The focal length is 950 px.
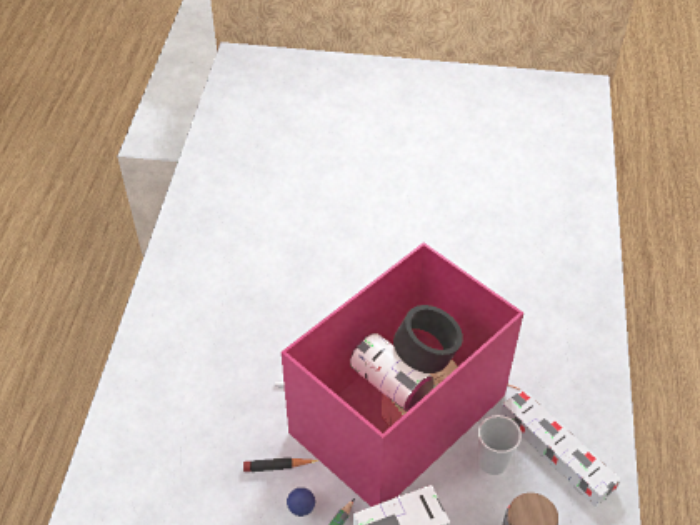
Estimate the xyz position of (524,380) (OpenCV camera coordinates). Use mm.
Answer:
(292, 198, 1566)

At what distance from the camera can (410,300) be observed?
155.1 centimetres

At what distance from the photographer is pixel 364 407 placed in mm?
1528

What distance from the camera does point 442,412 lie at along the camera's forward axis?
53.57 inches

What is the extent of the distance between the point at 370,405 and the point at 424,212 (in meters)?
0.456

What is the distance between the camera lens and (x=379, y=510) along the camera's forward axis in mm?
1324

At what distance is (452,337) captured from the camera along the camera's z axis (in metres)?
1.426

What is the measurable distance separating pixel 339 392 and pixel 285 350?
236 mm

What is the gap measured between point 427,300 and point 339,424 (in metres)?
0.316

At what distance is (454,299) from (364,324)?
149 mm

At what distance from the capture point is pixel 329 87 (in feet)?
6.817

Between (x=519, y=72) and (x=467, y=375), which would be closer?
(x=467, y=375)

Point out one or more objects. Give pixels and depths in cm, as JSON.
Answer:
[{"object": "cup", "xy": [499, 439], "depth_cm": 145.4}, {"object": "box", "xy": [560, 449], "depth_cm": 143.6}]

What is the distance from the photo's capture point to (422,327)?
1456mm

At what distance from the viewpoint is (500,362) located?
4.696 feet

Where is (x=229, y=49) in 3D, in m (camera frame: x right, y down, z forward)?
(-0.271, -0.479, 2.167)

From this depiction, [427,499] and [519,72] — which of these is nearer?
[427,499]
